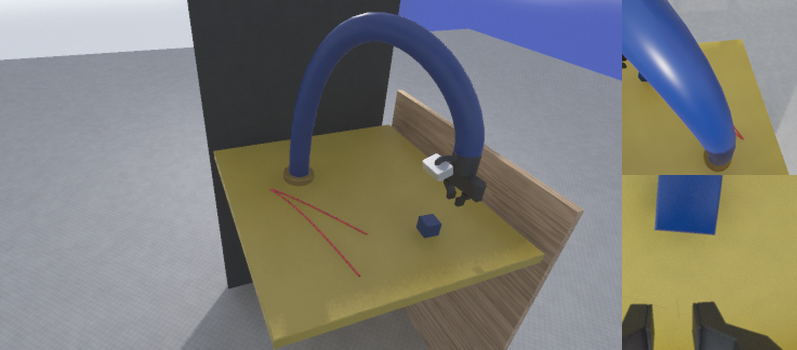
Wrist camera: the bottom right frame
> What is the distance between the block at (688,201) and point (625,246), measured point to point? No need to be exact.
8 cm.
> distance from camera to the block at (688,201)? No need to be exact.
14 cm.
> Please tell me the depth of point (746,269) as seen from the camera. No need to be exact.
21 cm.
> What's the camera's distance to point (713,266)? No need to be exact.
21 cm.
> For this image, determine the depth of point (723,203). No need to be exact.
19 cm.
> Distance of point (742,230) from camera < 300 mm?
Yes.
